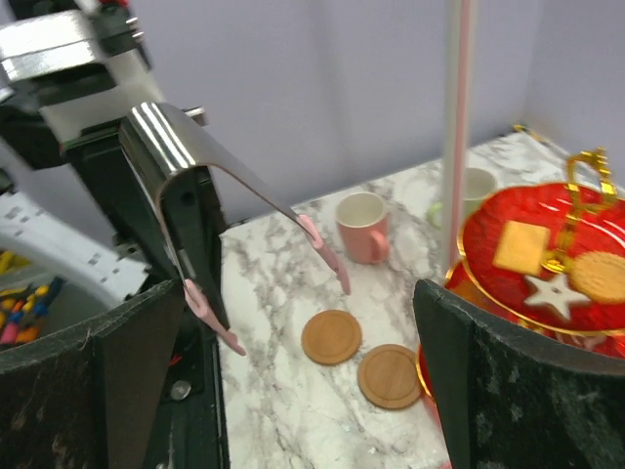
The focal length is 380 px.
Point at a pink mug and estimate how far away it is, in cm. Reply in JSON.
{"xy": [361, 212], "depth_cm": 64.7}
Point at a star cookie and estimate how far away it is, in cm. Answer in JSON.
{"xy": [554, 293], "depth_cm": 29.7}
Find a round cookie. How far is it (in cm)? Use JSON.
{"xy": [598, 273], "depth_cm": 29.8}
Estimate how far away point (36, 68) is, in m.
0.160
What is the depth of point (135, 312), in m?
0.109
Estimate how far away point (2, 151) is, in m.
0.624
